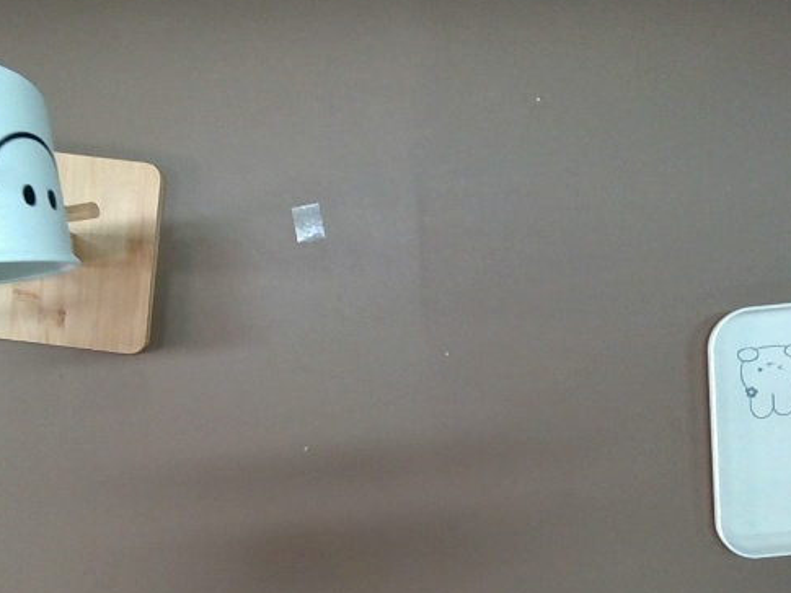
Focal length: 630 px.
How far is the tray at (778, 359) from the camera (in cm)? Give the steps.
Real size ≈ 21.8 cm
Edges: (780, 305), (780, 554)
Size in the image = 554 - 305 = 249 px
Distance = focal length · real size / size in the image = 630 · 21.8 / 249 = 55.2 cm
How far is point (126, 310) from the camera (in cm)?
53.3
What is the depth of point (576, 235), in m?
0.529
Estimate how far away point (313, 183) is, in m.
0.527
